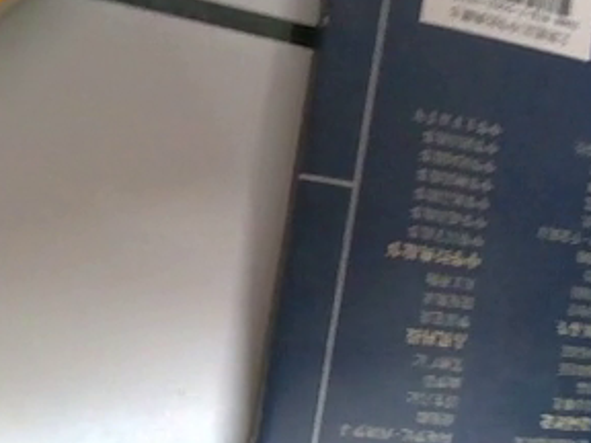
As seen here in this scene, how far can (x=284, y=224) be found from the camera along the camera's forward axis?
139mm

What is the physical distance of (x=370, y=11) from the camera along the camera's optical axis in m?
0.137

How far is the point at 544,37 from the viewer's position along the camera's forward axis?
0.490 ft

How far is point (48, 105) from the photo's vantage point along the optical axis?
12.4 centimetres

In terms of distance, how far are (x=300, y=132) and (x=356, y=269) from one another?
2.6 cm

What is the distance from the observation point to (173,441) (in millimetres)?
135

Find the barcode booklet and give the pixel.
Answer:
(569, 325)

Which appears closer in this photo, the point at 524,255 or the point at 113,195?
the point at 113,195

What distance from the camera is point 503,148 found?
14.7 cm

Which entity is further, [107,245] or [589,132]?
[589,132]

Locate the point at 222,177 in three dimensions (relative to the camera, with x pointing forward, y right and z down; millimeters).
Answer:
(134, -12, -7)

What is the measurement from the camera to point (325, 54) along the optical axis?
0.442ft

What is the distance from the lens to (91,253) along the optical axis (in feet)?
0.420

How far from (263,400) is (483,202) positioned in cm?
5.2

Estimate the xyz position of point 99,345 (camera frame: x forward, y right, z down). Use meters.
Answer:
(0.130, -0.031, 0.020)

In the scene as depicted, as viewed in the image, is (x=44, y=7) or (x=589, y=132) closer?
(x=44, y=7)

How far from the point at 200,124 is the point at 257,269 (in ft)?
0.086
